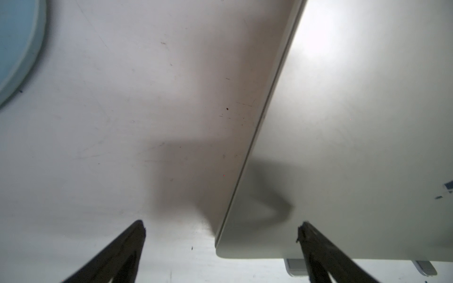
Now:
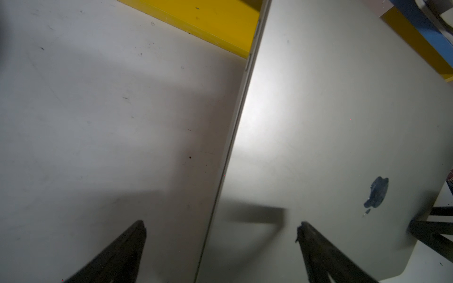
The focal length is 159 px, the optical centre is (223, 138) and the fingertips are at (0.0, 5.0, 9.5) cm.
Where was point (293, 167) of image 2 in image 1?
[347, 132]
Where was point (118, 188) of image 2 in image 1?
[162, 133]
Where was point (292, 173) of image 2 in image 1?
[344, 138]
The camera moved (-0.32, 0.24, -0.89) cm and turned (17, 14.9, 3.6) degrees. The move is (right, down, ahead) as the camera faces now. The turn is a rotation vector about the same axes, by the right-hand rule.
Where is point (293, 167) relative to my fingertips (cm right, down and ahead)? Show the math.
Same point in image 1: (347, 132)
Lens distortion: small
Without the rotation = (347, 132) rotated by (-17, -14.9, -3.6) degrees = (293, 172)
Disparity in y = 172 - 167 = 5 px, too small to triangulate
Depth by eye ~ 9.7 cm
Right of the camera = (x - centre x) * depth / focal length = (293 - 223) * 9.7 / 159 = 4.3 cm
Down from the camera = (y - centre y) * depth / focal length = (167 - 138) * 9.7 / 159 = 1.8 cm
From the fingertips = (right, down, depth) - fingertips = (4.3, 1.8, 9.7) - (0.0, 5.0, 9.5) = (4.3, -3.2, 0.2) cm
Between the fingers? no
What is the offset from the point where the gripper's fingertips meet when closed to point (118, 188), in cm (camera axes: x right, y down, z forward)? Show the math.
Same point in image 1: (162, 133)
Lens distortion: small
Without the rotation = (162, 133) rotated by (-17, -14.9, -3.6) degrees = (105, 191)
Disparity in x = 105 - 118 = -13 px
Pixels from centre = 105 - 223 = -118 px
Depth = (focal length * move right - pixels from centre * move ahead) / disparity = (159 * (-0.32) - (-118) * (-0.89)) / (-13) = (-50.88 - 105.02) / (-13) = -155.9 / (-13) = 12.0 cm
Right of the camera ~ -8.0 cm
Down from the camera ~ 3.5 cm
From the fingertips = (right, down, depth) - fingertips = (-8.0, 3.5, 12.0) - (0.0, 5.0, 9.5) = (-8.0, -1.5, 2.5) cm
Between the fingers? no
